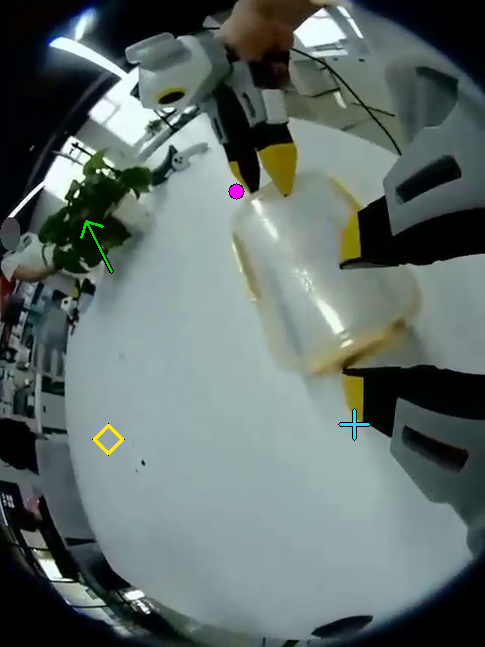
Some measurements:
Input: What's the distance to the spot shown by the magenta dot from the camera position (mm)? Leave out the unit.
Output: 346
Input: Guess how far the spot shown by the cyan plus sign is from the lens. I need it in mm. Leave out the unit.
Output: 150
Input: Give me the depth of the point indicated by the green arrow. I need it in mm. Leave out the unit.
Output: 363
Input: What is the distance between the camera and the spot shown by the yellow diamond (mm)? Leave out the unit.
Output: 339
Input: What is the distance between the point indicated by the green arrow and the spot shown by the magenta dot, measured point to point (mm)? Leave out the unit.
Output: 353
